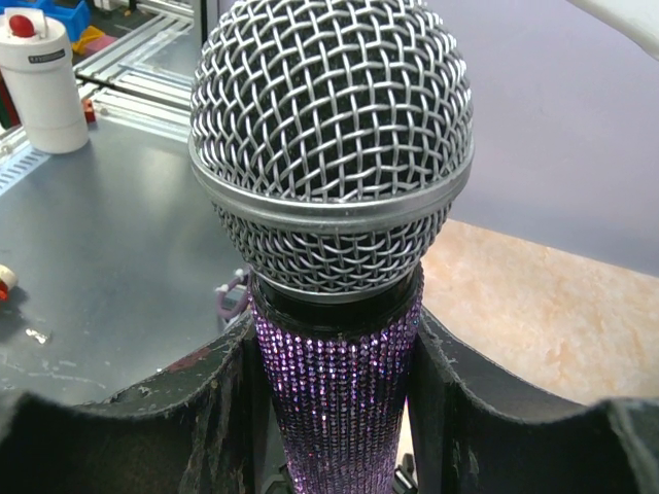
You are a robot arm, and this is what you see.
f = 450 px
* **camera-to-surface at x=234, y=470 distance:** 88mm
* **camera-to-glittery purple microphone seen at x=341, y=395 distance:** 106mm
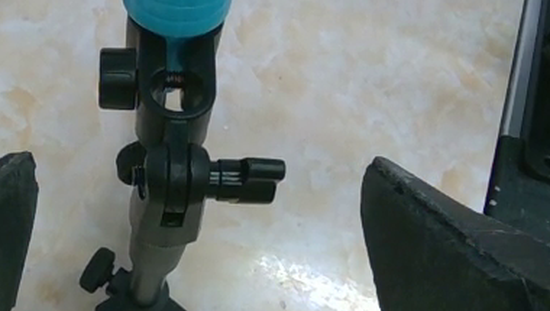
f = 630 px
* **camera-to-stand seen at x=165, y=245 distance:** 181mm
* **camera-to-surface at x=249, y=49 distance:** 403mm
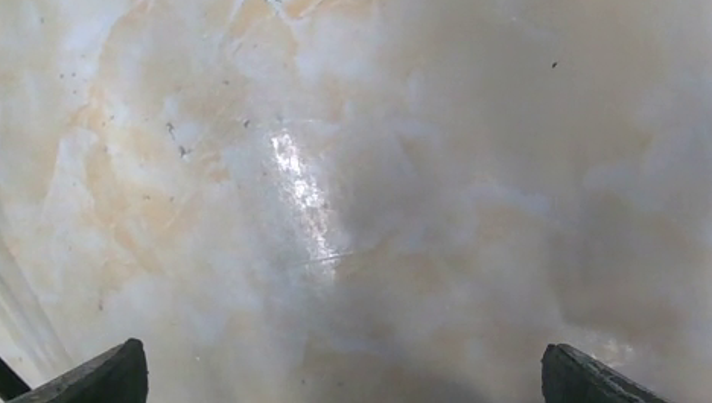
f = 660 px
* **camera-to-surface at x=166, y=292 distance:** 212mm
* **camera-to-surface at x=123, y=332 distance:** 227mm
